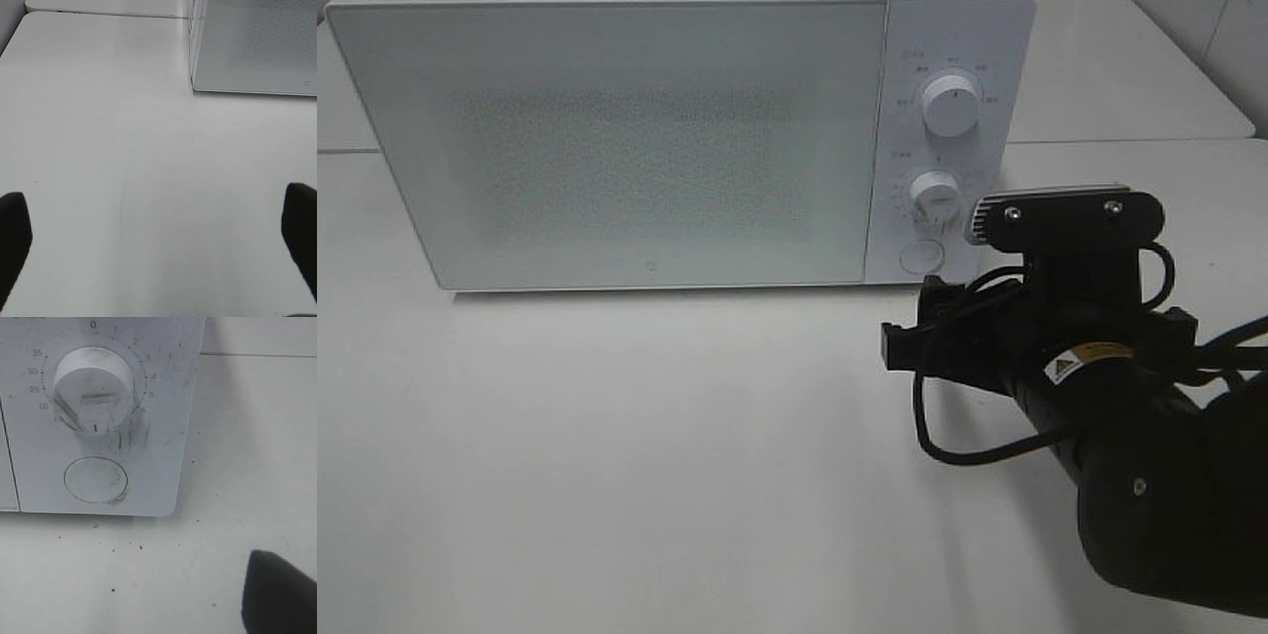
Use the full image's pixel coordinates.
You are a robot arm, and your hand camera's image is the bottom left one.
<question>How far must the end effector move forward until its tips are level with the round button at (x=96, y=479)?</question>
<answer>About 128 millimetres</answer>
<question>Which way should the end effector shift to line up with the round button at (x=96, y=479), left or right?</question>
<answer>Left</answer>
